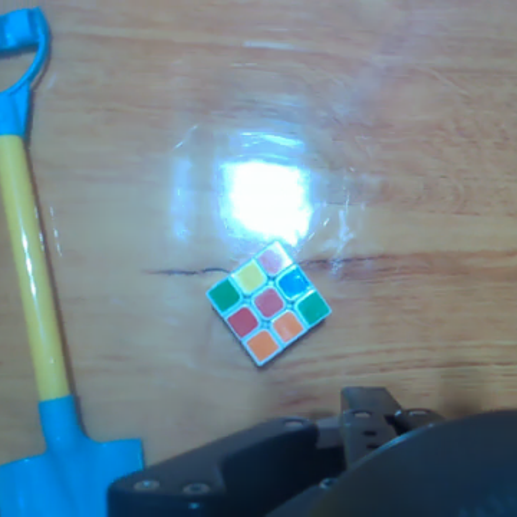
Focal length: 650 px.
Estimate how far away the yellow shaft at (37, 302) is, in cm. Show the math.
Actual size ≈ 17.3 cm
Edges: (7, 135), (55, 397)
Apparent size = √((55 - 7)² + (397 - 135)²) = 266 px
Distance = focal length · actual size / apparent size = 650 · 17.3 / 266 = 42.3 cm
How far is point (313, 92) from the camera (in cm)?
44.9
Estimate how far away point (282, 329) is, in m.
0.386
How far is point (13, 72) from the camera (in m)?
0.449
